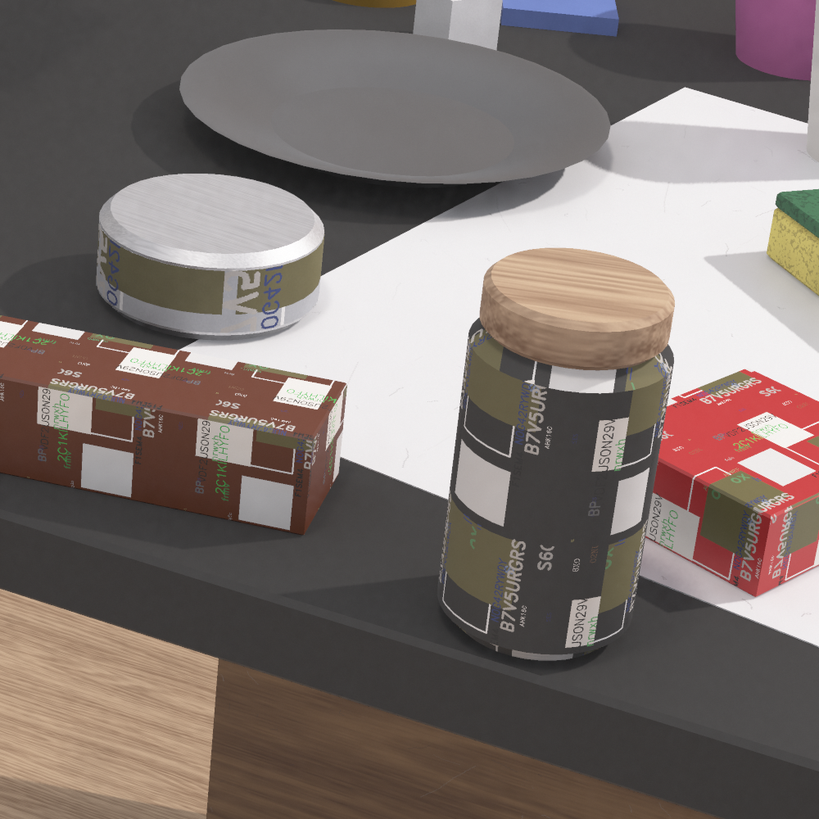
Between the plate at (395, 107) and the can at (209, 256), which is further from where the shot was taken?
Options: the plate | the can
the plate
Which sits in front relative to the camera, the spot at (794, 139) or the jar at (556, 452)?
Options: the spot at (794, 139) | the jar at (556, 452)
the jar at (556, 452)
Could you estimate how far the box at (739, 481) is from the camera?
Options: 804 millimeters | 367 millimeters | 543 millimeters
804 millimeters
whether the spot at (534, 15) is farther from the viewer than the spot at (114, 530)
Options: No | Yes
Yes
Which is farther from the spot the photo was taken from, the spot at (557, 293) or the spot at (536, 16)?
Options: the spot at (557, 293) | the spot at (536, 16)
the spot at (536, 16)
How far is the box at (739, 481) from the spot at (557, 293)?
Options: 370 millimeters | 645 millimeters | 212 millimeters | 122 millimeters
122 millimeters
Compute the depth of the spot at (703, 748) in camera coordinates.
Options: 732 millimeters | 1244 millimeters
732 millimeters
